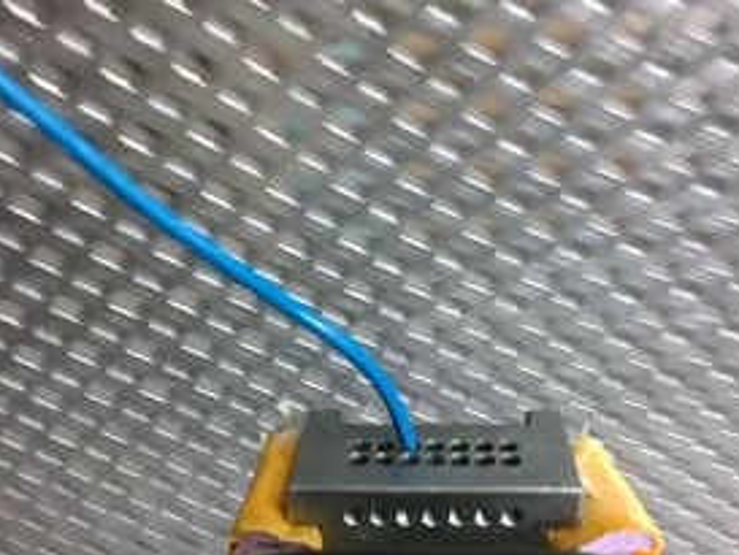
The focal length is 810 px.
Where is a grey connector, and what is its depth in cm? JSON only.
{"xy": [434, 475], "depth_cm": 11.3}
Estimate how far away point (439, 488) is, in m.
0.110
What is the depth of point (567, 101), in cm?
23.8
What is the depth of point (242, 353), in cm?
29.5
